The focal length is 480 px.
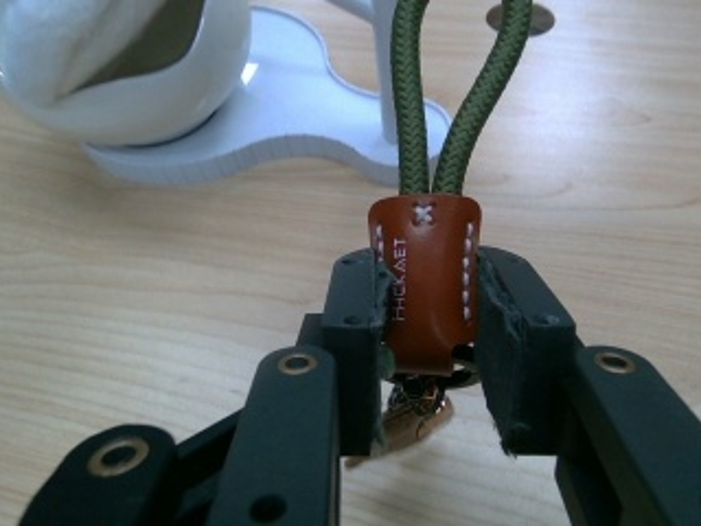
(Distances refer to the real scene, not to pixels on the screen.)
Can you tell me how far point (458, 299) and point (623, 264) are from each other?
0.540 ft

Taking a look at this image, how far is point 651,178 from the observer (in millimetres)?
243

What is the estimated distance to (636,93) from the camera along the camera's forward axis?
283mm

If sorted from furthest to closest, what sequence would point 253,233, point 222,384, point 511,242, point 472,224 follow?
point 253,233 > point 511,242 > point 222,384 > point 472,224

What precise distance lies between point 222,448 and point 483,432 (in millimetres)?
139

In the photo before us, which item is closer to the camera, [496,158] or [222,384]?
[222,384]

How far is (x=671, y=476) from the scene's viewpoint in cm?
4.8

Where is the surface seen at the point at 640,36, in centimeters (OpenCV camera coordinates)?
(20.3, -15.8, 31.4)

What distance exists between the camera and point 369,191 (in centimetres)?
26.0

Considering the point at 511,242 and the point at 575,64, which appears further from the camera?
the point at 575,64

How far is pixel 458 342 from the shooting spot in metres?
0.093

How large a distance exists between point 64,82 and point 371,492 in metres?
0.205

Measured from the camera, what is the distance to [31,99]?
0.709 feet

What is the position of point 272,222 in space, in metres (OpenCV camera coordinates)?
(-0.040, -0.021, 0.255)

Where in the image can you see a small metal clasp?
(415, 413)

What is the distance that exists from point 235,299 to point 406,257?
153 millimetres

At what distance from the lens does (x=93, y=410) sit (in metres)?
0.209

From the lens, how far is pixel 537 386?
2.92 inches
